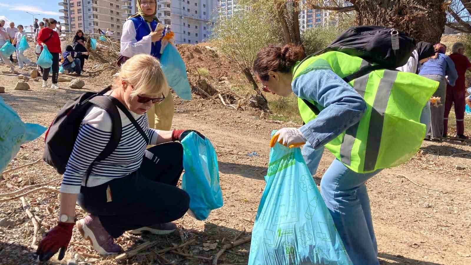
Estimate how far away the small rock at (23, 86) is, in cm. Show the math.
Opposite edges: (14, 87), (30, 88)
Real size ≈ 36.5 cm
Size in the image = √((30 − 14)² + (88 − 87)²) = 16 px
Focal length ≈ 360 px
Distance from the camera = focal length × real size ÷ size in the image = 360 × 36.5 ÷ 16 = 821.2 cm
